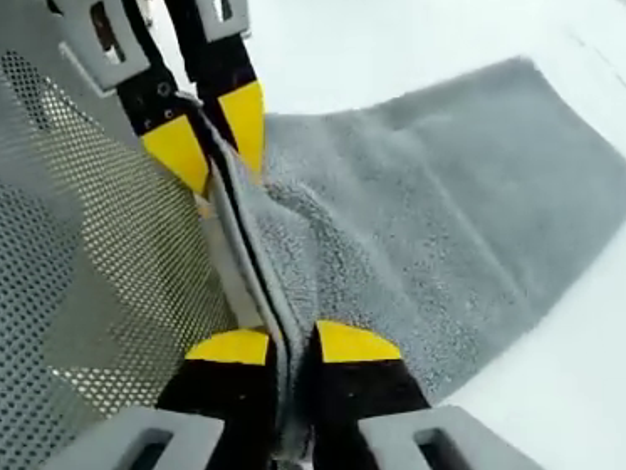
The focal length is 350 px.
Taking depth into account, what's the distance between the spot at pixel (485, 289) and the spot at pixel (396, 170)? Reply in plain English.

Close to 9.5 cm.

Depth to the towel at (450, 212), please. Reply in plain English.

It's 20.7 cm away.

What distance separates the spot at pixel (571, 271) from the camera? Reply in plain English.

Looks like 20.1 cm.

